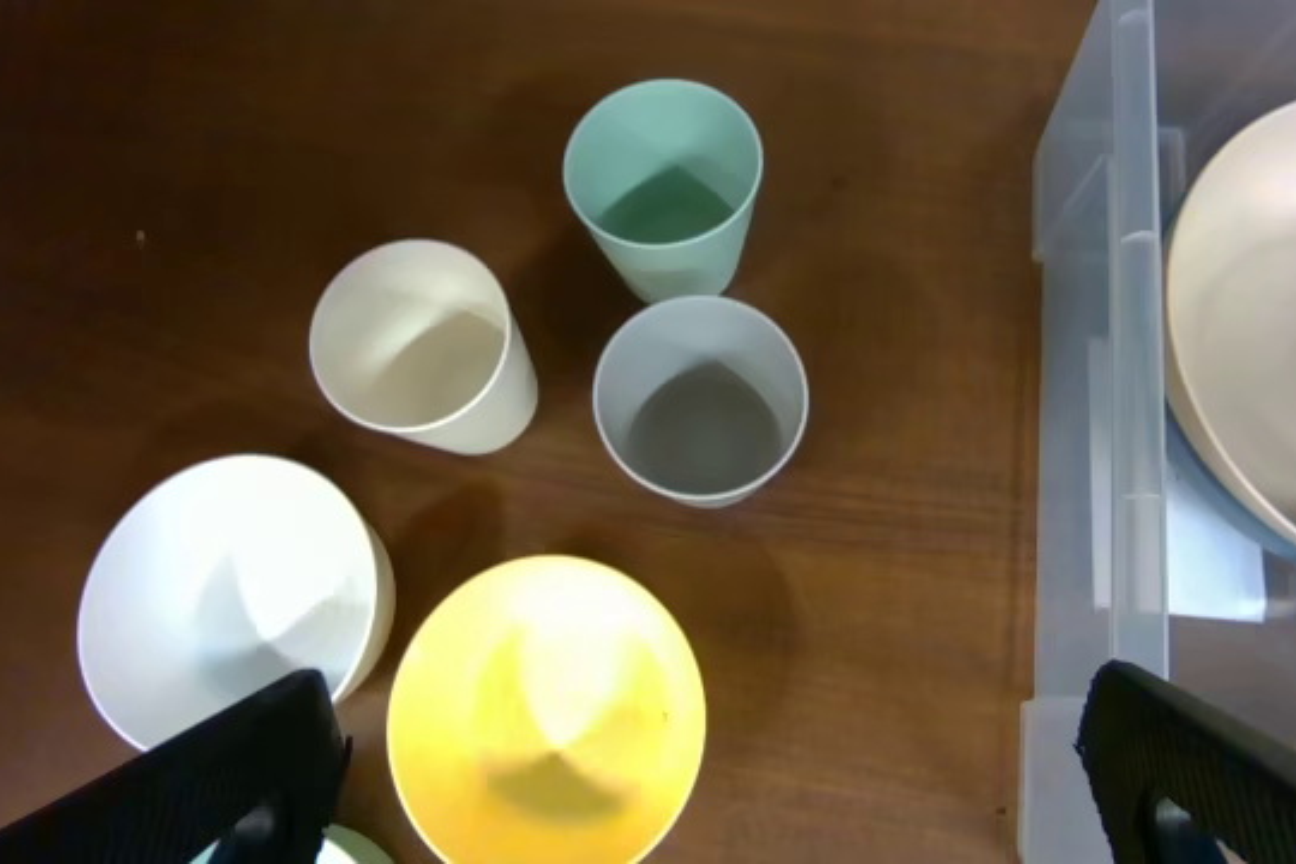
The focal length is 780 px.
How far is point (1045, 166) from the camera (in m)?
0.379
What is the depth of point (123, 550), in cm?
31.3
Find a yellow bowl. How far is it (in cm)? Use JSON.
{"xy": [550, 709], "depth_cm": 33.3}
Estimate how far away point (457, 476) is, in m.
0.365
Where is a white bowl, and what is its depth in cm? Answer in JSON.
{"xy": [241, 577], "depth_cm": 35.4}
